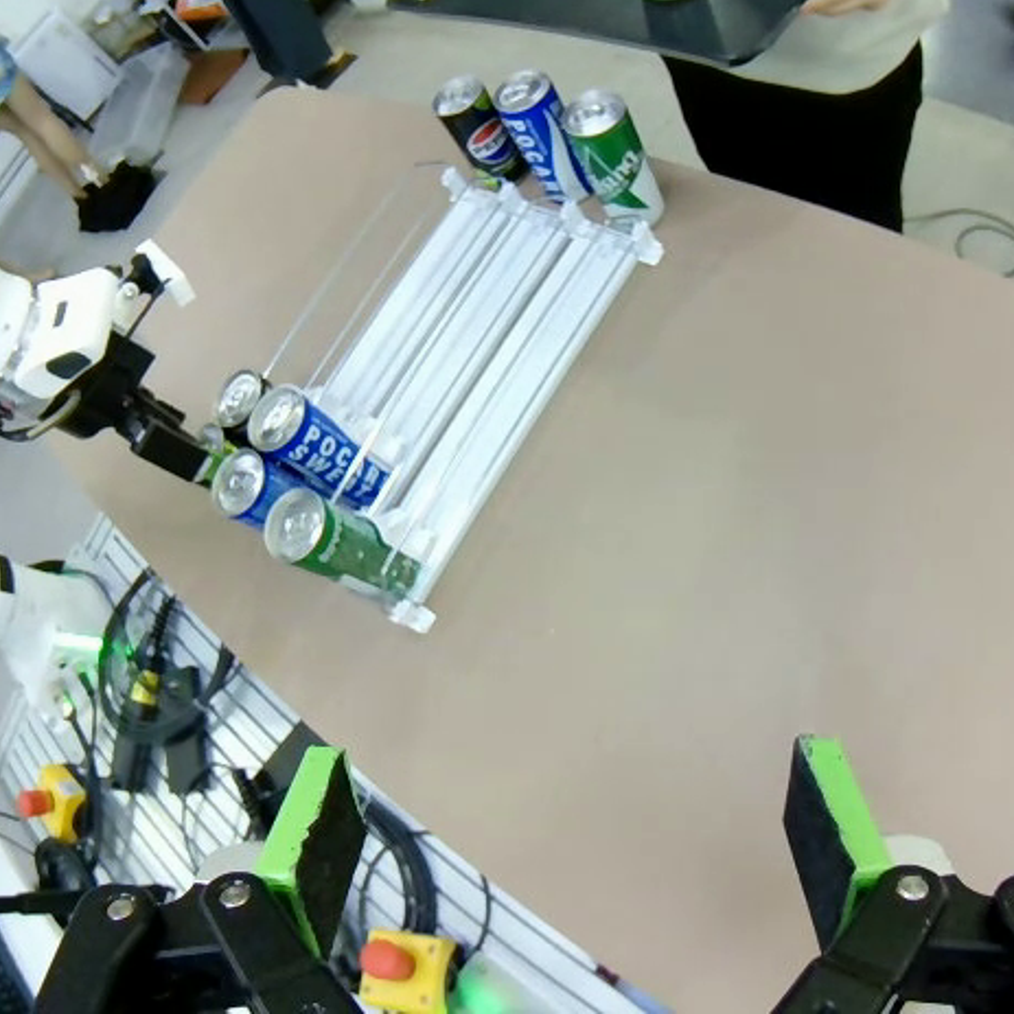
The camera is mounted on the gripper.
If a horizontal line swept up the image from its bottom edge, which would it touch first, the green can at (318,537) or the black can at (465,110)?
the green can
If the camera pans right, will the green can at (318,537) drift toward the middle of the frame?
no
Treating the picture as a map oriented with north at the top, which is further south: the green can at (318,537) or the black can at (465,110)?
the green can
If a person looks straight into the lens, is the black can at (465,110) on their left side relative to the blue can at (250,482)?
yes
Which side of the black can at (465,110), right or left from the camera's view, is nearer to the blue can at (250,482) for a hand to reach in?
left
